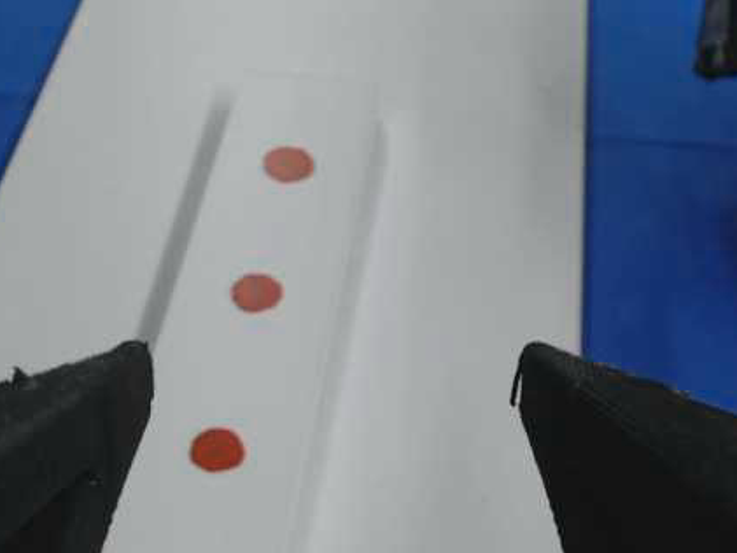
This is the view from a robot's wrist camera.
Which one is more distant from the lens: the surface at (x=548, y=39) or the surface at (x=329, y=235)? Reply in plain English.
It would be the surface at (x=548, y=39).
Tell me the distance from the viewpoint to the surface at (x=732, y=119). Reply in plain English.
Maybe 456 mm.
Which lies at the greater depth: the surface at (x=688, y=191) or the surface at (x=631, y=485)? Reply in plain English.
The surface at (x=688, y=191) is deeper.
